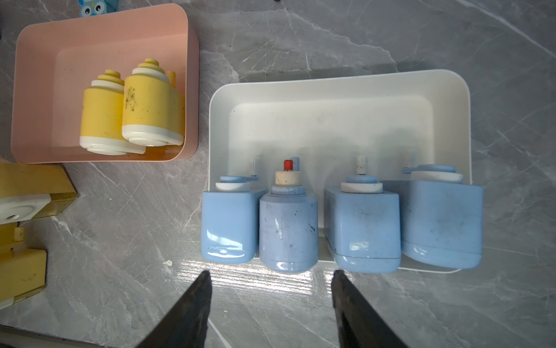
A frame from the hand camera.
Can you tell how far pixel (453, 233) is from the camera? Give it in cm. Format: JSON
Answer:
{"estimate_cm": 15.2}
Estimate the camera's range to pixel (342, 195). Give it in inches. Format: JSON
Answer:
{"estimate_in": 6.6}
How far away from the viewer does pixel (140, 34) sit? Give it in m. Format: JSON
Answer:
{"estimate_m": 0.289}
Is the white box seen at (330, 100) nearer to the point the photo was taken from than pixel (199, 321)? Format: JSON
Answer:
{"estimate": false}
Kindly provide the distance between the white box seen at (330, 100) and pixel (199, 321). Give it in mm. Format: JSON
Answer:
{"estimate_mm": 242}
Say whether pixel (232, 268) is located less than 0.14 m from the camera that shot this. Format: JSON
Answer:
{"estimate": false}
